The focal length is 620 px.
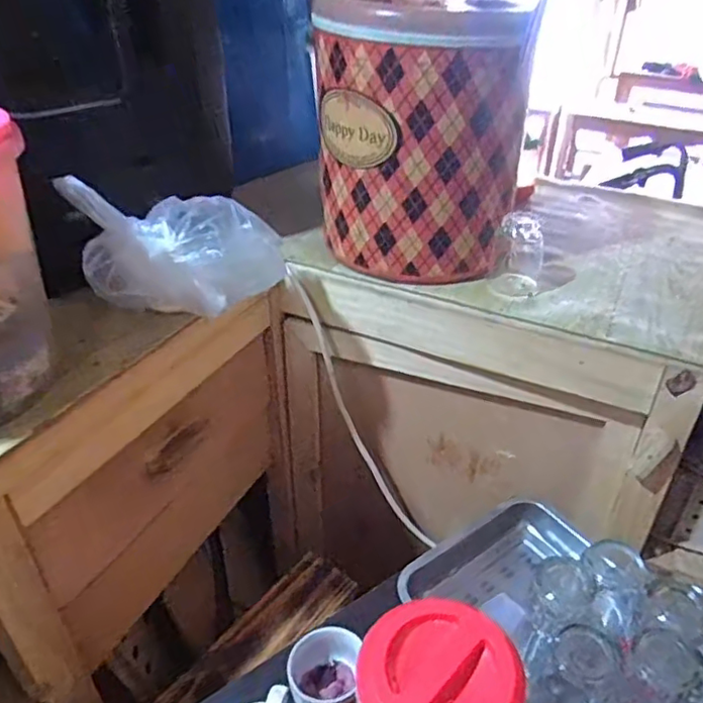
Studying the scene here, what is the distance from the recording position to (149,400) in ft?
2.38

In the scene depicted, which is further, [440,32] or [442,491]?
[442,491]

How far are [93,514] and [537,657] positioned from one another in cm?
50.6

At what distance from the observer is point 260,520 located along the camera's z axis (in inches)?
46.61

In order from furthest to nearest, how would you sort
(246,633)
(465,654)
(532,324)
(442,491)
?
(442,491)
(246,633)
(532,324)
(465,654)

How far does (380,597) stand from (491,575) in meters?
0.17

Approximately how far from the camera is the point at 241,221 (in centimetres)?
73.1

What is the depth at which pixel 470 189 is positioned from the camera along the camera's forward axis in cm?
76.6

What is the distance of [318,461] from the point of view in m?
1.07

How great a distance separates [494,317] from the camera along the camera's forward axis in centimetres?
76.5

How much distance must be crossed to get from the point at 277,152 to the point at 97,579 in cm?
82.1

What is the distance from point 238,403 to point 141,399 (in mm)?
231

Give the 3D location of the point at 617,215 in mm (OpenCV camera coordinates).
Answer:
(465, -237, 1050)

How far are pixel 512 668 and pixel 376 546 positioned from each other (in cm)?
69.1

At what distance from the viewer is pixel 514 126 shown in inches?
30.77

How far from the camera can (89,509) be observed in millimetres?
685

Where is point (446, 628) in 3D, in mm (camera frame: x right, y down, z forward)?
(77, 223, 482)

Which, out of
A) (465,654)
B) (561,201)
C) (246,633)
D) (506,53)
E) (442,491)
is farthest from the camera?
(561,201)

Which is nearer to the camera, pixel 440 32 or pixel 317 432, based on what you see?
pixel 440 32

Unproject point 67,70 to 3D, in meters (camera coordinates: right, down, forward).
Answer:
(-0.295, -0.293, 0.690)

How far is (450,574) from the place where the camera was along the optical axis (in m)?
0.84

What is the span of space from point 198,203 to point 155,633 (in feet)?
2.04

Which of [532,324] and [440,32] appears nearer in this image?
[440,32]
